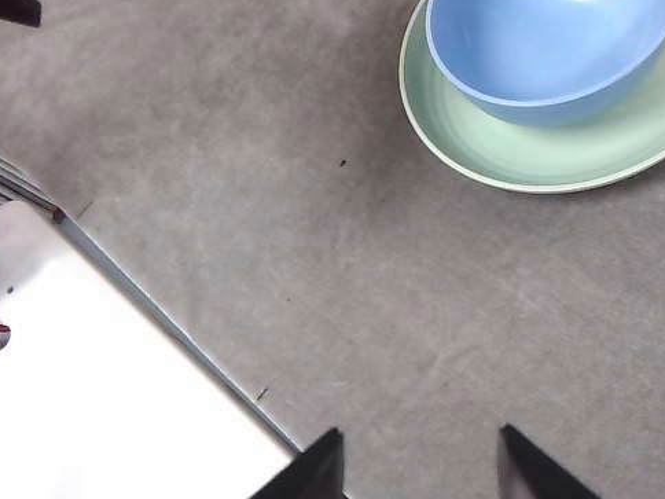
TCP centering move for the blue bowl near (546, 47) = 79 millimetres right, 78 millimetres up
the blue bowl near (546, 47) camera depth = 382 millimetres
